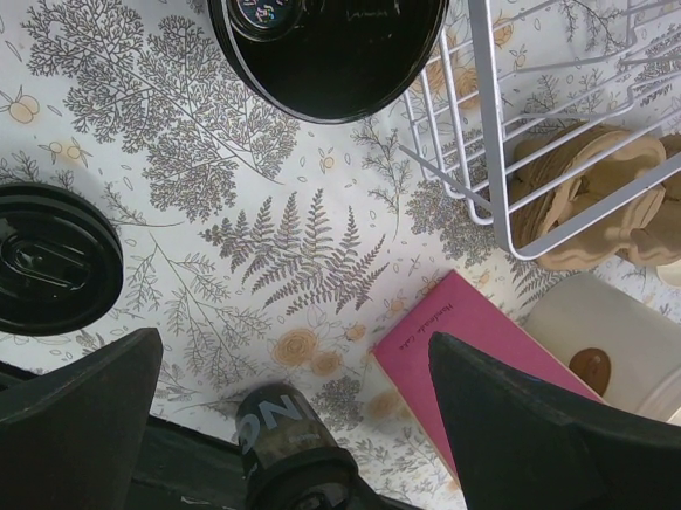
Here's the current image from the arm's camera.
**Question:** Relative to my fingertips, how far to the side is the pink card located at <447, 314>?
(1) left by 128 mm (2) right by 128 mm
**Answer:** (2) right by 128 mm

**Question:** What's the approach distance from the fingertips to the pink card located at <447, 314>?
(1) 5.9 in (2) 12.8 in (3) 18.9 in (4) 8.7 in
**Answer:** (1) 5.9 in

